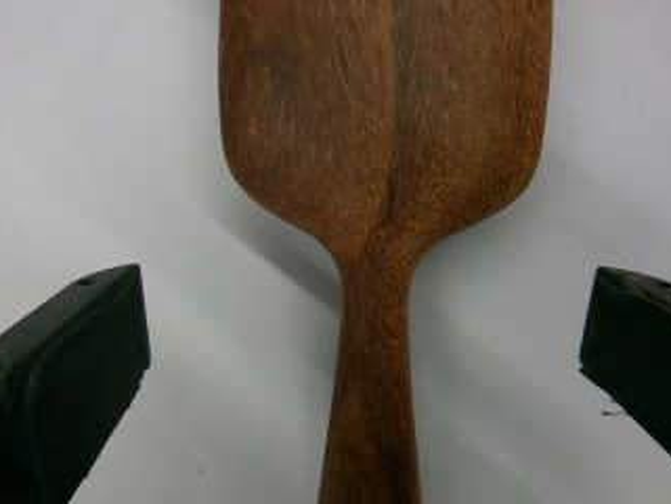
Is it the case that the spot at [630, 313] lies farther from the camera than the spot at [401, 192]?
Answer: Nope.
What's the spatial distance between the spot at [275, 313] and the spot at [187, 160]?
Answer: 5.7 cm.
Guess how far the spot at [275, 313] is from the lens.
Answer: 14.0 cm.
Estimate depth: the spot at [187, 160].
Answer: 14.5 cm.
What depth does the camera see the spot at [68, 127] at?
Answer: 14.7 cm.
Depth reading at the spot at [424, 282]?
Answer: 14.0 cm.
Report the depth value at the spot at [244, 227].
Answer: 14.3 cm.
